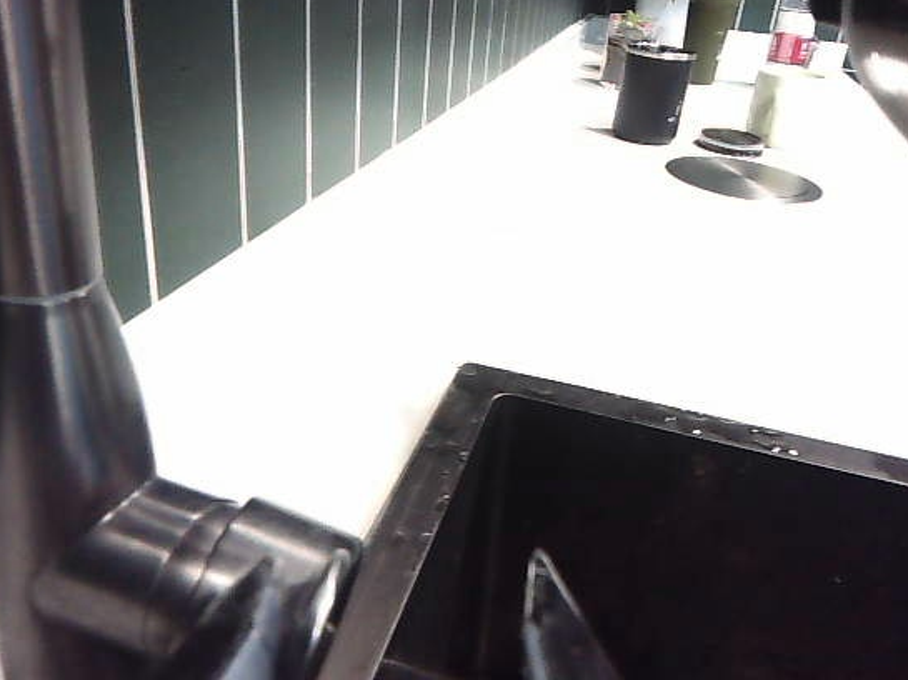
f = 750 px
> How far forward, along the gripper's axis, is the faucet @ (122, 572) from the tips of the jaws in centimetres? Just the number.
5.3
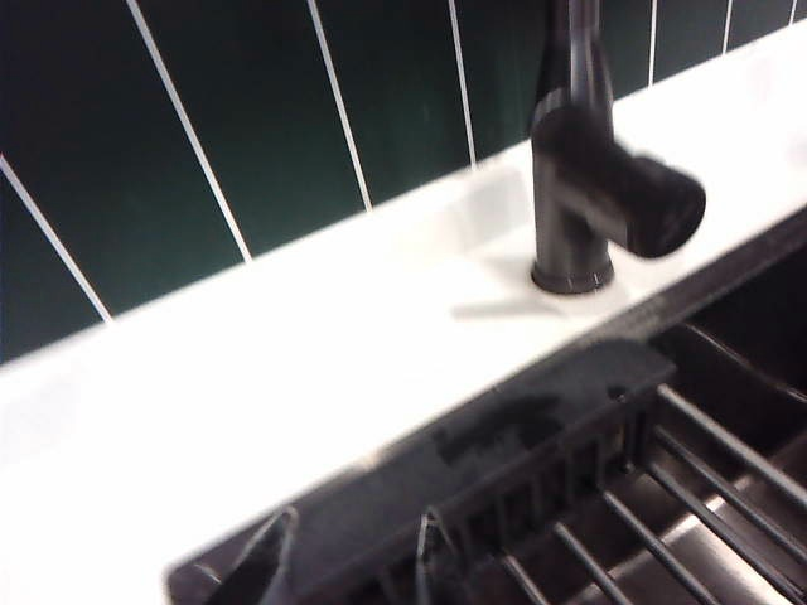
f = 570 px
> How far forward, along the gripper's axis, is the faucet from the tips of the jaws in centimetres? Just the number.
19.3
